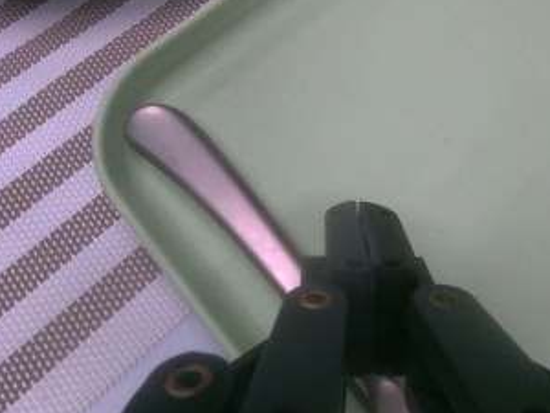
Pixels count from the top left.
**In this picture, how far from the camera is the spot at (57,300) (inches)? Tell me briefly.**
About 4.9 inches from the camera.

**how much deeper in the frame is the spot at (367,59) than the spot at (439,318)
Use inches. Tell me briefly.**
2.6 inches, approximately.

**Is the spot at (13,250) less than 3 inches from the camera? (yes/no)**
no

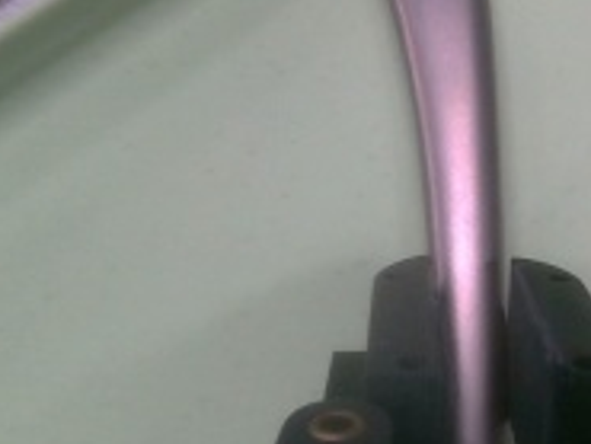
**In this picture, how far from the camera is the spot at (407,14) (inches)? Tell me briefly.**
About 4.4 inches from the camera.

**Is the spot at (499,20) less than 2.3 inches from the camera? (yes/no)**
no

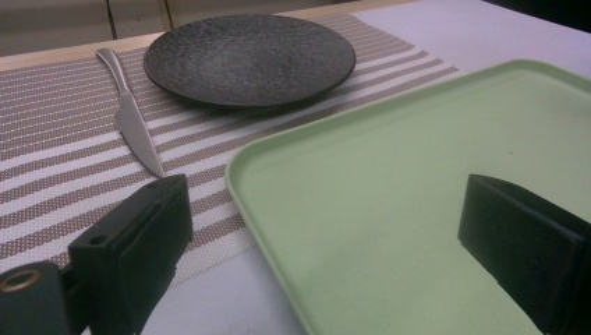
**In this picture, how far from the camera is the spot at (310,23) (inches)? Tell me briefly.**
About 14.3 inches from the camera.

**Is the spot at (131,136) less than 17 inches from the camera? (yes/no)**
yes

